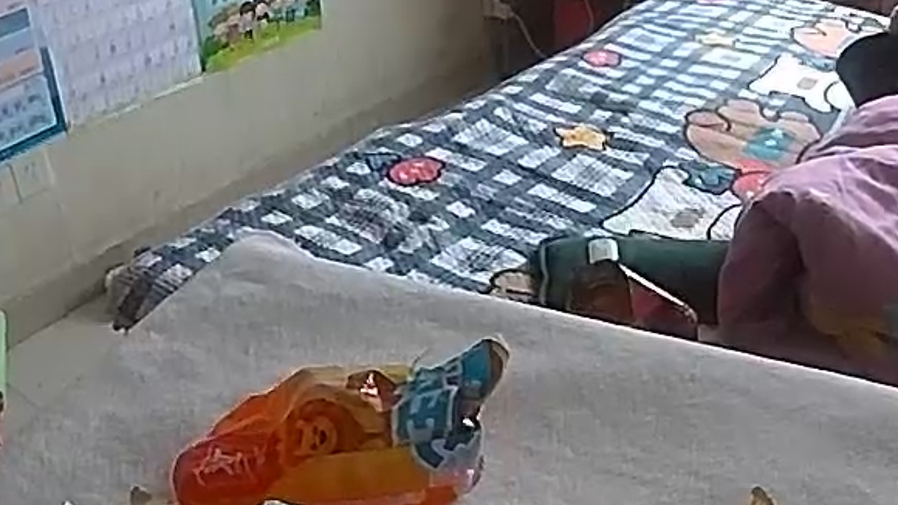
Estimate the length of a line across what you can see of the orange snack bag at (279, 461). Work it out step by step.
Real span ≈ 12.1 cm
Edge pixels: (170, 479), (481, 429)
Span in pixels = √((481 - 170)² + (479 - 429)²) = 315 px
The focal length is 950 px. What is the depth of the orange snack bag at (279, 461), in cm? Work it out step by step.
Depth = focal length · real span / span in pixels = 950 · 12.1 / 315 = 36.5 cm
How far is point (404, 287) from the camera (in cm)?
49.6
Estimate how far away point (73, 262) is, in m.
2.019
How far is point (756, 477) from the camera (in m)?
0.358
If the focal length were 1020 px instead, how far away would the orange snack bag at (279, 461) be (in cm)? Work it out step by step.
Depth = focal length · real span / span in pixels = 1020 · 12.1 / 315 = 39.2 cm
